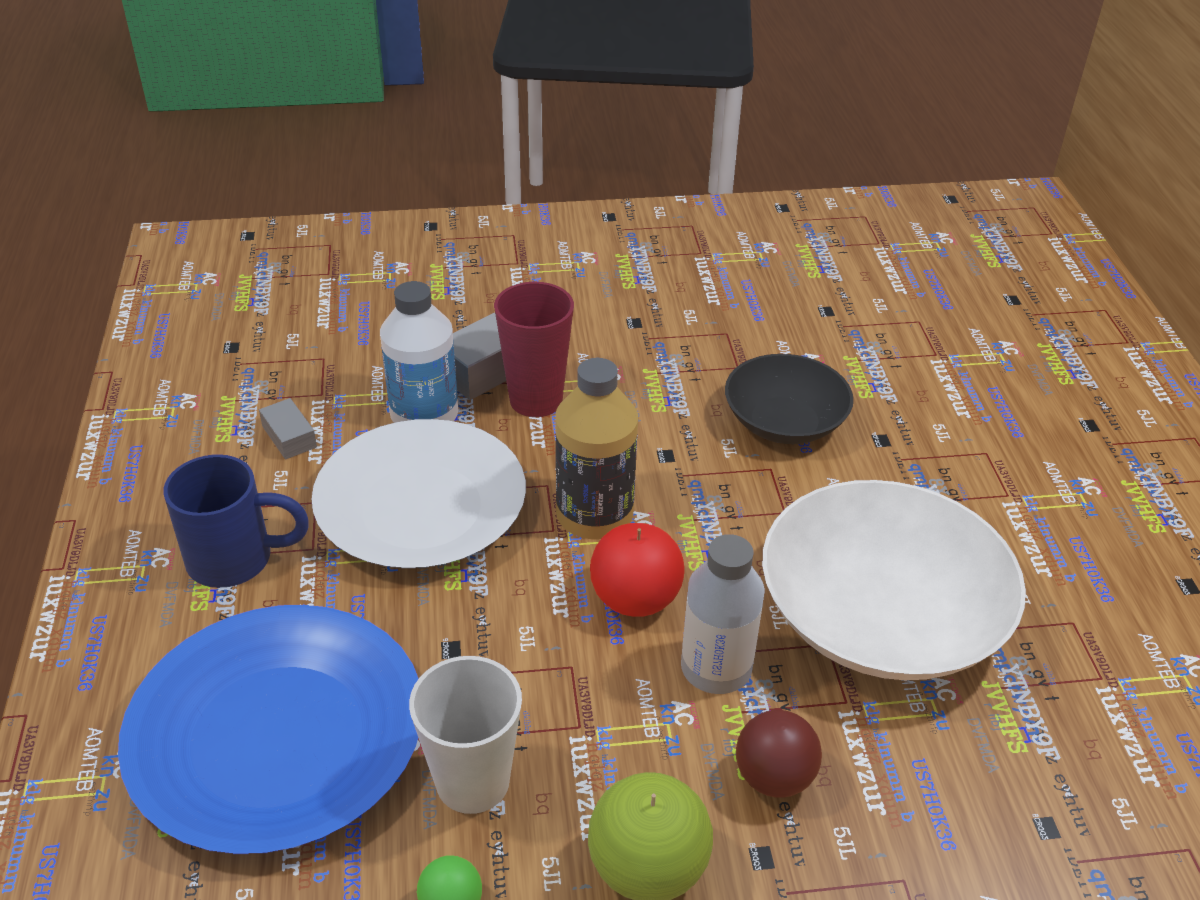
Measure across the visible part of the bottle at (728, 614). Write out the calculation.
True span ≈ 5.0 cm
Edge pixels: (686, 610), (760, 618)
Span in pixels = sqrt((760 - 686)^2 + (618 - 610)^2) = 74 px
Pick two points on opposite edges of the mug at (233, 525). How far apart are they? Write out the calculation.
True span ≈ 9.9 cm
Edge pixels: (184, 463), (264, 565)
Span in pixels = sqrt((264 - 184)^2 + (565 - 463)^2) = 130 px
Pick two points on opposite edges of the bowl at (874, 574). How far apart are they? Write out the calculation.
True span ≈ 19.1 cm
Edge pixels: (766, 538), (1019, 622)
Span in pixels = sqrt((1019 - 766)^2 + (622 - 538)^2) = 267 px
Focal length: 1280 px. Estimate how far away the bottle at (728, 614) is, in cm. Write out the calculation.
Distance = focal length * true span / span in pixels = 1280 * 5.0 / 74 = 86.5 cm
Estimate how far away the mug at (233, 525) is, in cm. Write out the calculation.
Distance = focal length * true span / span in pixels = 1280 * 9.9 / 130 = 97.5 cm
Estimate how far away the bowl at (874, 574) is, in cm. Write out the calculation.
Distance = focal length * true span / span in pixels = 1280 * 19.1 / 267 = 91.6 cm
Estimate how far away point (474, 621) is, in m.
0.965
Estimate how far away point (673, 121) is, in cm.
293.5
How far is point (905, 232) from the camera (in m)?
1.374
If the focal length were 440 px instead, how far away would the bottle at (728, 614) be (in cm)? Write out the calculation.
Distance = focal length * true span / span in pixels = 440 * 5.0 / 74 = 29.7 cm
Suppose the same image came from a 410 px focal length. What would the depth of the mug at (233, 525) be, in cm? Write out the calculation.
Distance = focal length * true span / span in pixels = 410 * 9.9 / 130 = 31.2 cm
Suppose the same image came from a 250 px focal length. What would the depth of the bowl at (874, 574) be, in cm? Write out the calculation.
Distance = focal length * true span / span in pixels = 250 * 19.1 / 267 = 17.9 cm
